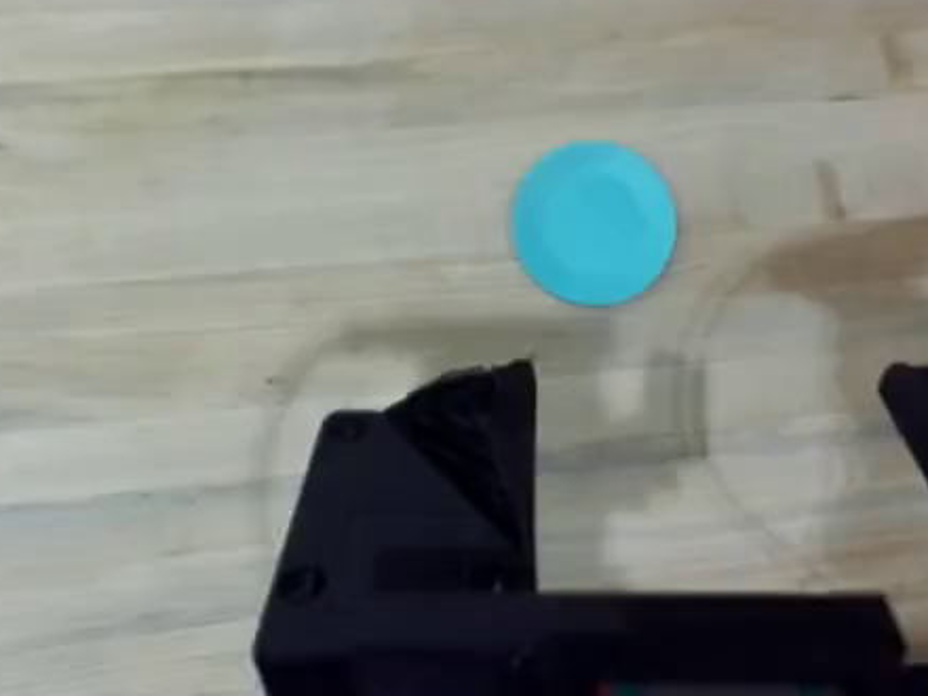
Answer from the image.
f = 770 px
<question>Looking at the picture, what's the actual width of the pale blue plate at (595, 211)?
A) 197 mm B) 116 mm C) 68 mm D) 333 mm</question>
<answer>B)</answer>
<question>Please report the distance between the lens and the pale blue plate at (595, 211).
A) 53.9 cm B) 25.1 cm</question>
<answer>A)</answer>
